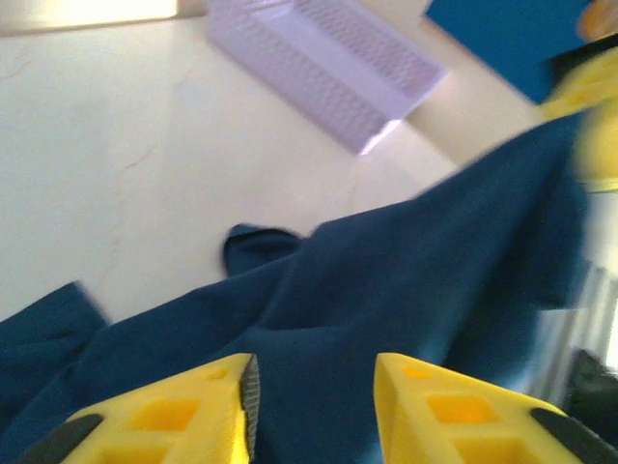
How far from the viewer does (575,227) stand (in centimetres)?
11.3

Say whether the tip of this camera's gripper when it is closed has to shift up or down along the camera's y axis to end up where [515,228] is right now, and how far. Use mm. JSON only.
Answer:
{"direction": "up", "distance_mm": 36}

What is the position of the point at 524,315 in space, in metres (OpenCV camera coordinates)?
(0.070, 0.027, 0.122)

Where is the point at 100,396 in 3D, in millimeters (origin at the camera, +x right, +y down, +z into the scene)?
(-139, 110, 251)

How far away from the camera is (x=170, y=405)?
73 millimetres

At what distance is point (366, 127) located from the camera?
518mm

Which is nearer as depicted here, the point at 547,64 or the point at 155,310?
the point at 547,64

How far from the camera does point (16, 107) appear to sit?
1.277 feet

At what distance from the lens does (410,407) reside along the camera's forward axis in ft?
0.219

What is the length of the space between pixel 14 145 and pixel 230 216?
0.217m

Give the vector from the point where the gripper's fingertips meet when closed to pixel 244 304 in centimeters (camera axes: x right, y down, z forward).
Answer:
(-5.3, 2.3, 20.6)

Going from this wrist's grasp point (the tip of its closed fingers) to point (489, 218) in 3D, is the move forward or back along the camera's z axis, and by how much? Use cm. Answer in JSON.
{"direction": "forward", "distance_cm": 3.4}

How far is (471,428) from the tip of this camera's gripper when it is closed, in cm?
4.2

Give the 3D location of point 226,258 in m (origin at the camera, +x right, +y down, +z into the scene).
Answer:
(-0.080, 0.026, 0.368)

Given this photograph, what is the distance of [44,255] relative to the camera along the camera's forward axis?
1.044ft

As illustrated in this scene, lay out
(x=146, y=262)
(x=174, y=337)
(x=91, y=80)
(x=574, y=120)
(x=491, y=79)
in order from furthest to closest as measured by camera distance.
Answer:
(x=491, y=79) → (x=91, y=80) → (x=146, y=262) → (x=174, y=337) → (x=574, y=120)

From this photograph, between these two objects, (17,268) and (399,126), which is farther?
(399,126)

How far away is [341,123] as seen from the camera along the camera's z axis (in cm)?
53.7

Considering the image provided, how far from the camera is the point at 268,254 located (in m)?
0.392

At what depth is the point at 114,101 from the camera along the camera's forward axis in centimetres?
44.3

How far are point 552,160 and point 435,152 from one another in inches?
21.73

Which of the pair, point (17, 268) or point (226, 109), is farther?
point (226, 109)

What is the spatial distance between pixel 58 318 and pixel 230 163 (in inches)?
9.63

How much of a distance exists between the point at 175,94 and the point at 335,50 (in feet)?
1.155

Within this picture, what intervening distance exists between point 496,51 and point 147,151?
1.776 feet

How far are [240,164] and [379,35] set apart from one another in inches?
15.81

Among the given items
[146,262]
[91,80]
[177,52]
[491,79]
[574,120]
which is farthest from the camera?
[491,79]
